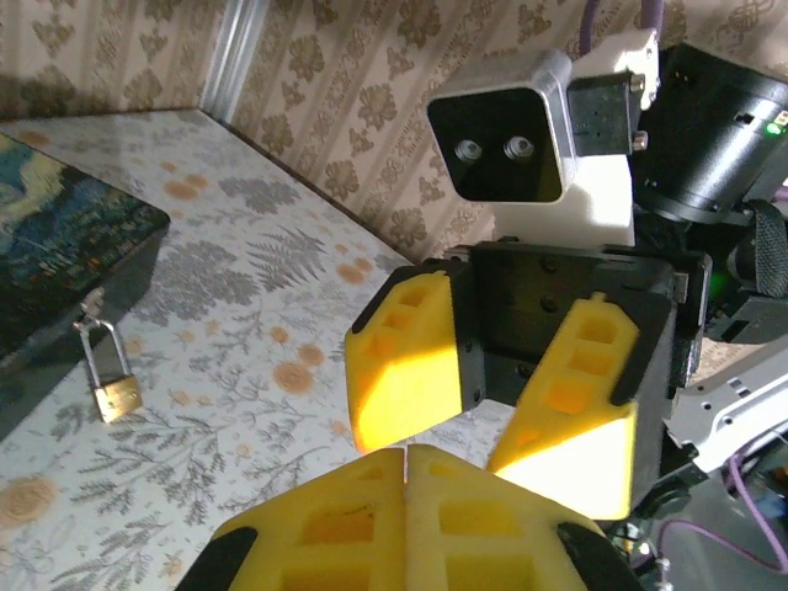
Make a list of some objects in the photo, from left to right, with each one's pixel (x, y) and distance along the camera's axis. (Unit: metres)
dark painted box: [67, 234], 0.346 m
brass padlock: [117, 399], 0.345 m

